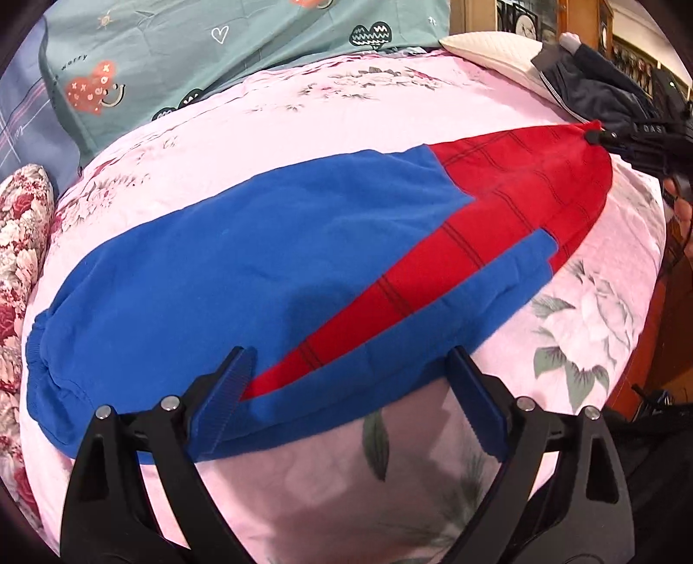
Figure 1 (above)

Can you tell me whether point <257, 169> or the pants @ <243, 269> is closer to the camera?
The pants @ <243, 269> is in front.
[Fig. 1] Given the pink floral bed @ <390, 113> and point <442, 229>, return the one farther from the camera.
That would be the pink floral bed @ <390, 113>.
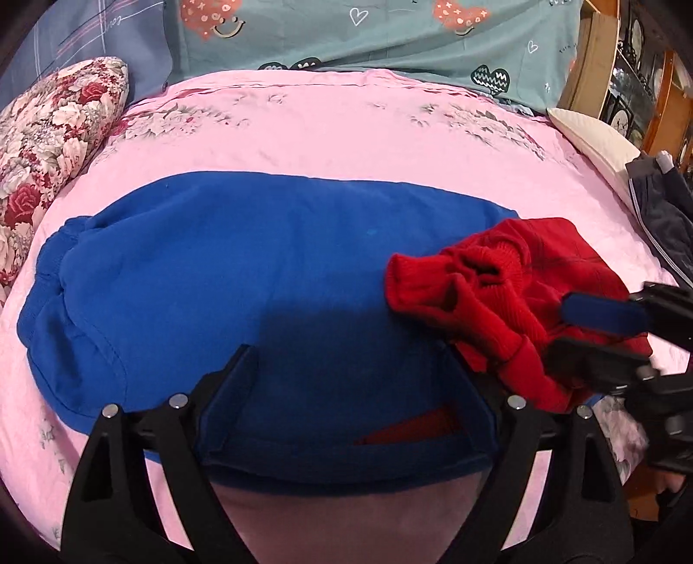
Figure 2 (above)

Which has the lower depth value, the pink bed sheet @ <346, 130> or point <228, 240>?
Point <228, 240> is nearer the lens.
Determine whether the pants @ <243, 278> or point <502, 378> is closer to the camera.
Point <502, 378> is in front.
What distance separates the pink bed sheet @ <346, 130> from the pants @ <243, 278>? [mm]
That's roughly 263 mm.
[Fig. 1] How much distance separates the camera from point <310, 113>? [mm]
Its depth is about 338 mm.
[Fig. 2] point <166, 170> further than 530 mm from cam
no
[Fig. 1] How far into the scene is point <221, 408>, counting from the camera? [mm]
It's about 78 mm away.
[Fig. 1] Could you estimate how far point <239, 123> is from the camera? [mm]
Looks like 355 mm.
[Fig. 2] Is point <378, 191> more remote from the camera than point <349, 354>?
yes
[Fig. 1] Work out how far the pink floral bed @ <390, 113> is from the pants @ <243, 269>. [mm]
It's about 304 mm.
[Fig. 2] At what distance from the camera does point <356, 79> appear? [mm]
Somewhere near 457 mm.
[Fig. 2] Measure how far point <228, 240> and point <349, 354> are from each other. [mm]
About 92 mm.
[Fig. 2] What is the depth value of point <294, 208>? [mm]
Point <294, 208> sits about 162 mm away.
